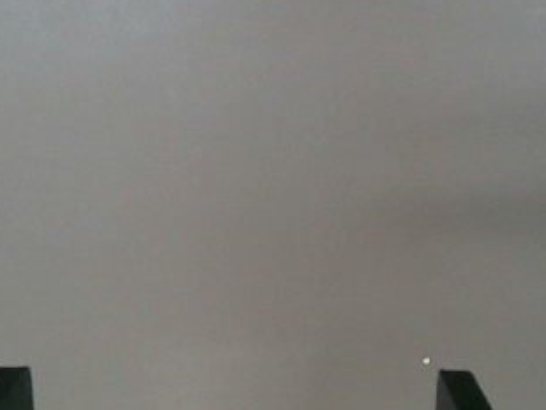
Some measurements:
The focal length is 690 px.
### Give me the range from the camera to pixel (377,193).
It's 64.0 centimetres away.

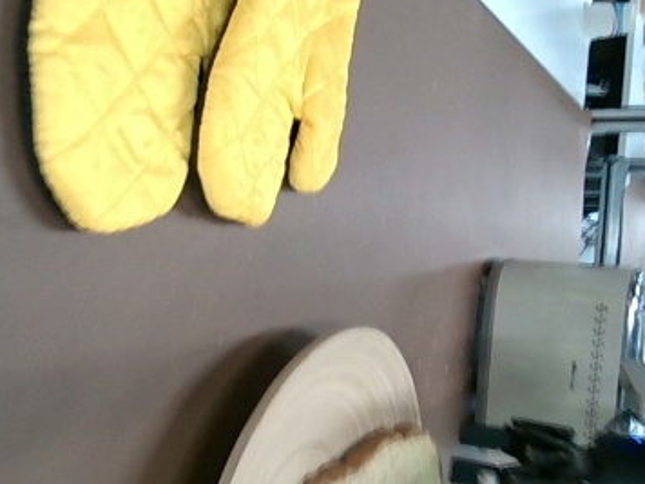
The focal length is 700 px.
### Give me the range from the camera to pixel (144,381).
It's 36.0 centimetres away.

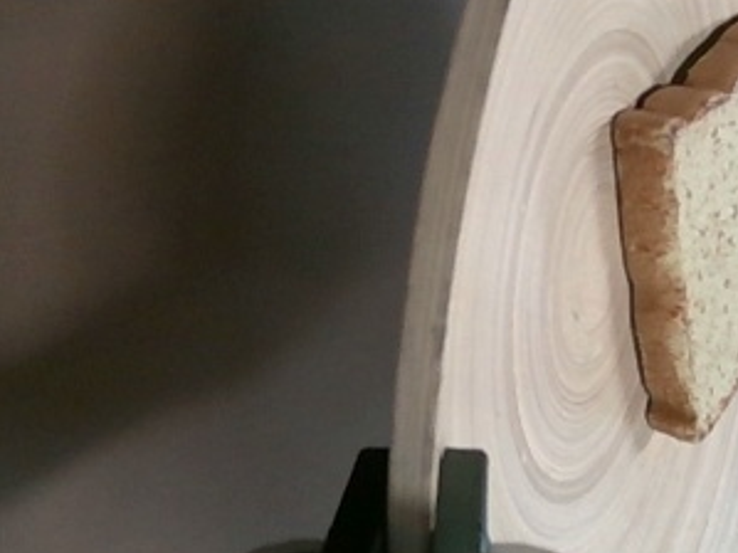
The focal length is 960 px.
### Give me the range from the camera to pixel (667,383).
It's 28.6 centimetres away.

